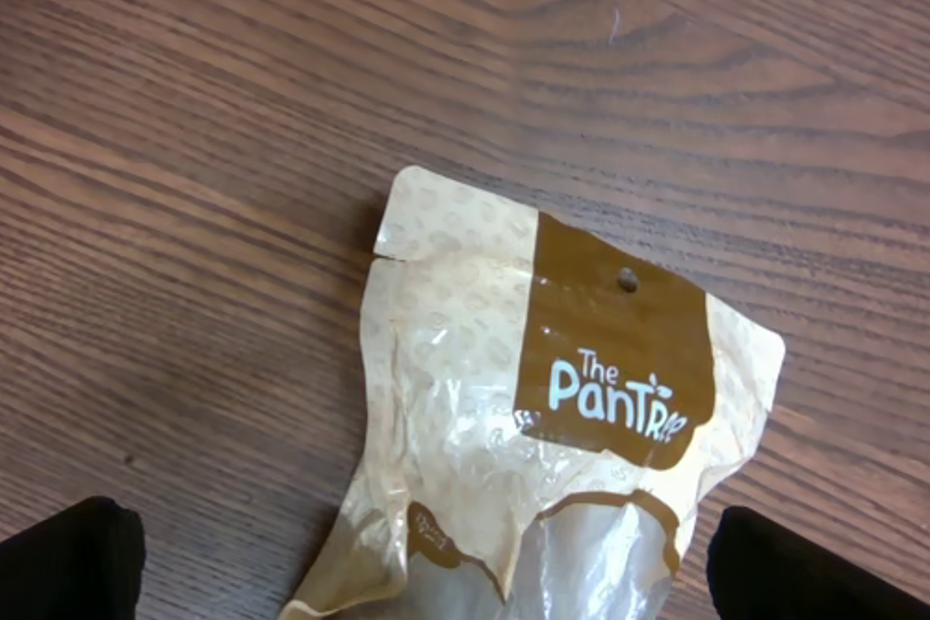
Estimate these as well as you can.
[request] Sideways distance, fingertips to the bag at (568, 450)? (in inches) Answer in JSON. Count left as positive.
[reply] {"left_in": -1.6}
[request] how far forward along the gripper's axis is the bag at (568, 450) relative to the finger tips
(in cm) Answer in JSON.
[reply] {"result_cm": 5.5}
